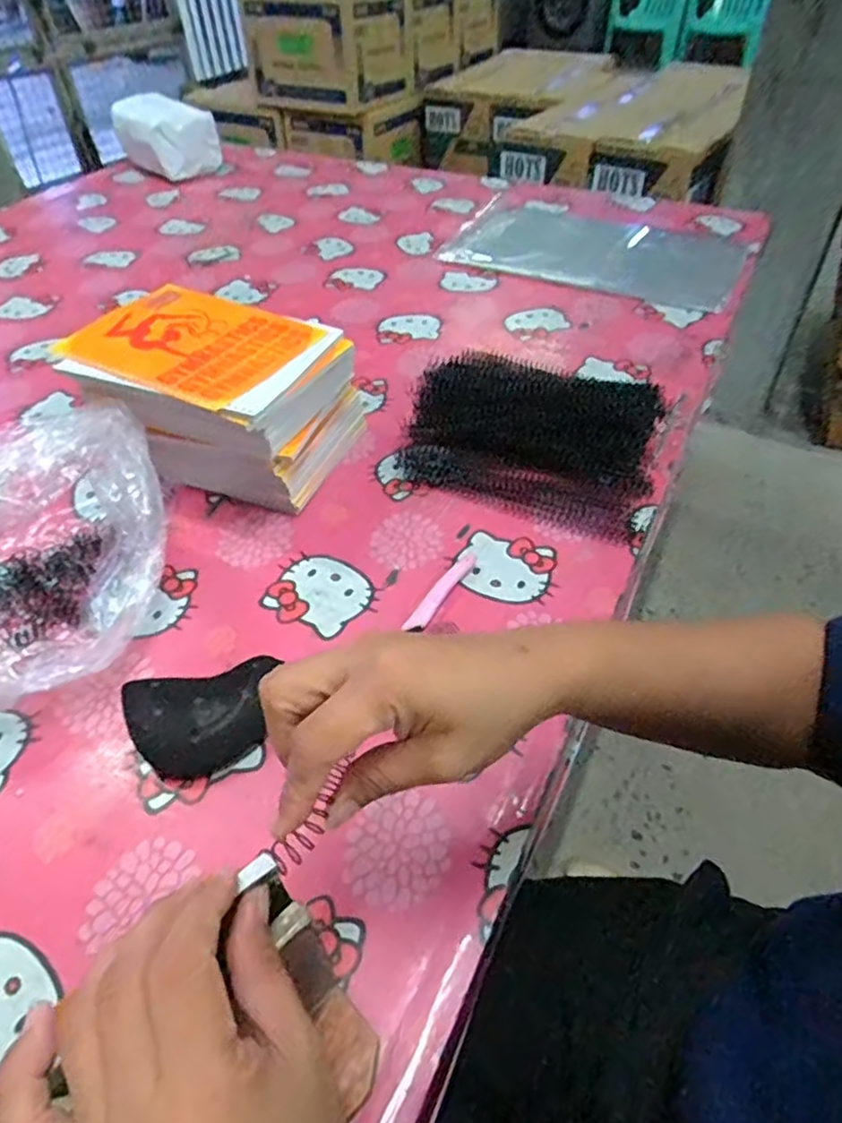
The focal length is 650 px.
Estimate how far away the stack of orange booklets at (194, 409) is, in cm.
61.1
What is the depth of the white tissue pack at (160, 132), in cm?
123.2
